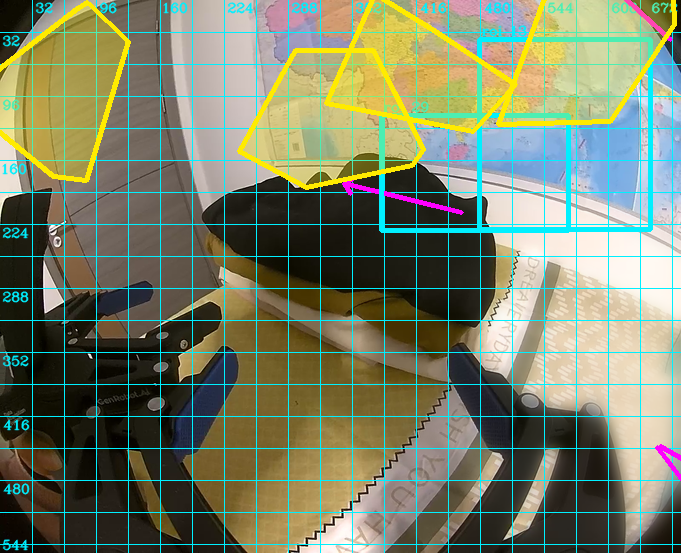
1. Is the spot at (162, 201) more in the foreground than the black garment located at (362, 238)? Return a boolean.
False
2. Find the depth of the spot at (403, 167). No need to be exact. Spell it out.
Two hundred ninety-six millimetres.
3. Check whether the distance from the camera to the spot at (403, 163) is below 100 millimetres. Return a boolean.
False
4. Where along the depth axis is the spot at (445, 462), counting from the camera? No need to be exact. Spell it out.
One hundred sixty millimetres.
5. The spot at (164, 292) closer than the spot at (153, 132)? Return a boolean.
False
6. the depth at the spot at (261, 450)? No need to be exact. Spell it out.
One hundred eighty-four millimetres.
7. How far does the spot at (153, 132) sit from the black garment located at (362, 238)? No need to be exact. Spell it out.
One thousand three hundred nineteen millimetres.
